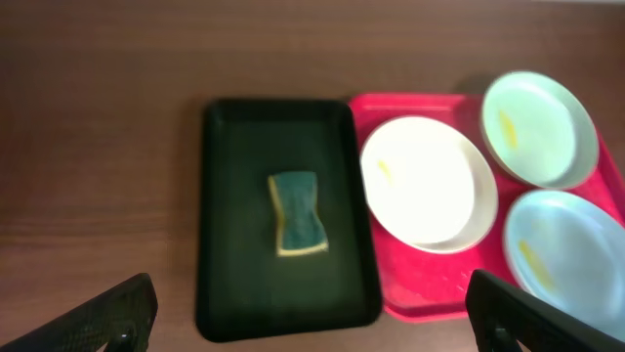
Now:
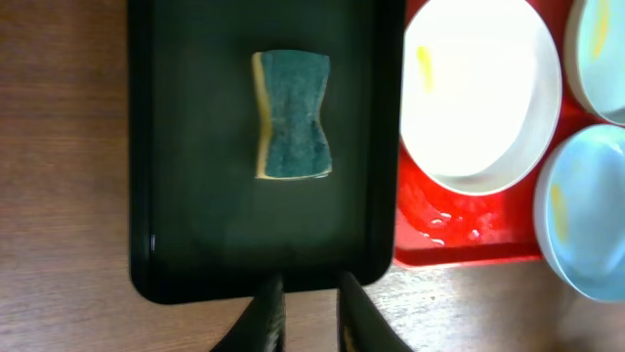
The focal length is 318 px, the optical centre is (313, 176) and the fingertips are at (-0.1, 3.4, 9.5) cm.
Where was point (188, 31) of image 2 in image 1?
[231, 171]
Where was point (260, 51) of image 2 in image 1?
[271, 174]
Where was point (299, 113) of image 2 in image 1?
[299, 207]
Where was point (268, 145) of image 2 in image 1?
[282, 230]
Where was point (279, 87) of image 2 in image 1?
[285, 192]
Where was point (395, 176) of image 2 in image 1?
[370, 241]
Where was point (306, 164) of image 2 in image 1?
[308, 239]
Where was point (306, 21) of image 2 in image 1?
[299, 155]
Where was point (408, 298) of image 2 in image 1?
out of view
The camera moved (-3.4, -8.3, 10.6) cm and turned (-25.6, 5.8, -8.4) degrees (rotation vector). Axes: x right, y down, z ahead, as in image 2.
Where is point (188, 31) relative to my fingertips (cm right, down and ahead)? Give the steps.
In image 1: (231, 171)
Lens distortion: small
Corrected for the turn = (231, 171) rotated by (25.6, -5.8, 8.4) degrees = (196, -3)
Disparity in y = -3 - 31 = -34 px
Pixels from centre = -3 - 176 = -179 px
Depth = (focal length · move down - pixels from centre · move ahead) / disparity = (318 · (-8.3) - (-179) · 10.6) / (-34) = (-2639.4 - (-1897.4)) / (-34) = -742 / (-34) = 21.8 cm
Right of the camera = (x - centre x) · depth / focal length = (188 - 313) · 21.8 / 318 = -8.6 cm
Down from the camera = (y - centre y) · depth / focal length = (31 - 176) · 21.8 / 318 = -9.9 cm
Offset = (right, down, depth) - fingertips = (-8.6, -9.9, 21.8) - (-0.1, 3.4, 9.5) = (-8.5, -13.3, 12.3) cm
Between the fingers? no
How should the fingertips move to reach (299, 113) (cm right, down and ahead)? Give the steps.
In image 1: (299, 207)
Lens distortion: small
Corrected for the turn = (299, 207) rotated by (25.6, -5.8, 8.4) degrees = (271, 55)
Disparity in y = 55 - 113 = -58 px
Pixels from centre = 55 - 176 = -121 px
Depth = (focal length · move down - pixels from centre · move ahead) / disparity = (318 · (-8.3) - (-121) · 10.6) / (-58) = (-2639.4 - (-1282.6)) / (-58) = -1356.8 / (-58) = 23.4 cm
Right of the camera = (x - centre x) · depth / focal length = (299 - 313) · 23.4 / 318 = -1.0 cm
Down from the camera = (y - centre y) · depth / focal length = (113 - 176) · 23.4 / 318 = -4.6 cm
Offset = (right, down, depth) - fingertips = (-1.0, -4.6, 23.4) - (-0.1, 3.4, 9.5) = (-0.9, -8.0, 13.9) cm
Between the fingers? no
